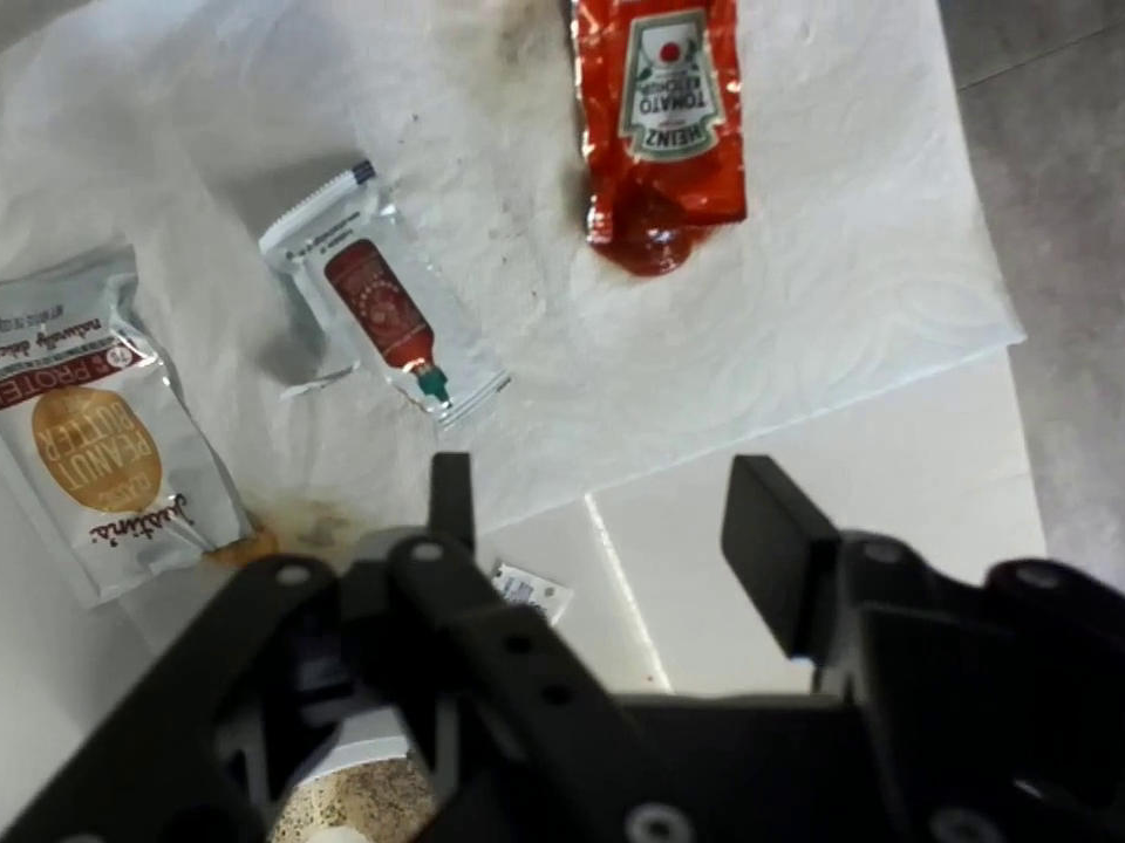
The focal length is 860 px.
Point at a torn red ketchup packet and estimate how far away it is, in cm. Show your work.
Location: (668, 104)
Edges: (580, 140), (741, 130)
Size in the image = sqrt((741 - 580)^2 + (140 - 130)^2) = 161 px
Actual size: about 4.0 cm
Depth = focal length * actual size / size in the image = 860 * 4.0 / 161 = 21.4 cm
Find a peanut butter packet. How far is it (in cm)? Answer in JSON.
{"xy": [96, 450], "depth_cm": 25.7}
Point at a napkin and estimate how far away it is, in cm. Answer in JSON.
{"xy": [810, 293], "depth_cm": 23.2}
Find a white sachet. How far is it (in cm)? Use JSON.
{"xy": [400, 305], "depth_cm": 23.2}
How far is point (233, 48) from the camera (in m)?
0.22
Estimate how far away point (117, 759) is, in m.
0.08
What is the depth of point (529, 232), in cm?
23.2
